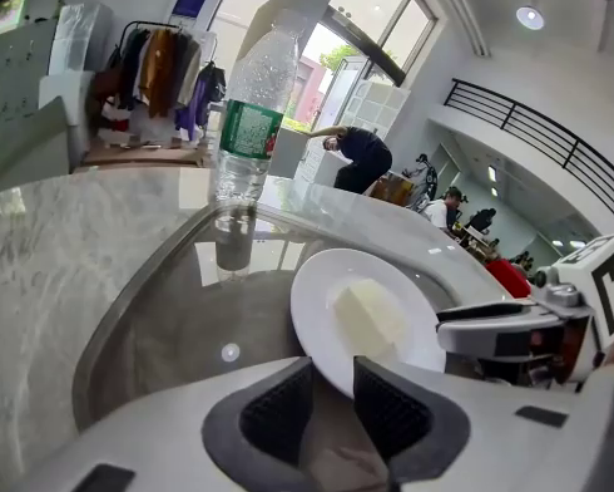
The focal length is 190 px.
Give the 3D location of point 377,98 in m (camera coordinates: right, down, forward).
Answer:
(1.016, -2.318, 2.418)

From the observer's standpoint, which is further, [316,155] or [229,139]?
[316,155]

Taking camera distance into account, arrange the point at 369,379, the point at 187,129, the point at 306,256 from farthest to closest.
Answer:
the point at 187,129
the point at 306,256
the point at 369,379

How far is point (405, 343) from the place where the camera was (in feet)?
0.453

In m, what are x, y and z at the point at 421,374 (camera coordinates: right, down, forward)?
(0.051, 0.059, 0.065)

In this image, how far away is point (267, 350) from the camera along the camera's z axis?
112mm

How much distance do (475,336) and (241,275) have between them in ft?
0.643

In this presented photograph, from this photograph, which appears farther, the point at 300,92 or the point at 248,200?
the point at 300,92

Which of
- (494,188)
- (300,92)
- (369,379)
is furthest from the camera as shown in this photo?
(494,188)

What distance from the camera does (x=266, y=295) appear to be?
0.148 meters

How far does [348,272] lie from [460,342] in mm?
114

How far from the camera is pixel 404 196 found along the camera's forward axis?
3965mm

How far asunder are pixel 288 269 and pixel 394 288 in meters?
0.111

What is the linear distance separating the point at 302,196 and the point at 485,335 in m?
0.329

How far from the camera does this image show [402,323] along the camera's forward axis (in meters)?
0.153

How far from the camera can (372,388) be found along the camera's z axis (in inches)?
2.93

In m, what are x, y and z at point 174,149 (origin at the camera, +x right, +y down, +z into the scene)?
(-1.512, -1.092, 1.860)

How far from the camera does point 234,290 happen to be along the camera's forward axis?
0.141 m

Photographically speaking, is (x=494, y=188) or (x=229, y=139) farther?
(x=494, y=188)

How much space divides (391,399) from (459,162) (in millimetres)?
6080

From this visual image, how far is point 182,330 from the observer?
0.103m

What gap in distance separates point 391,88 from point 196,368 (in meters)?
3.485

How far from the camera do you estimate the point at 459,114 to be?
297.6cm
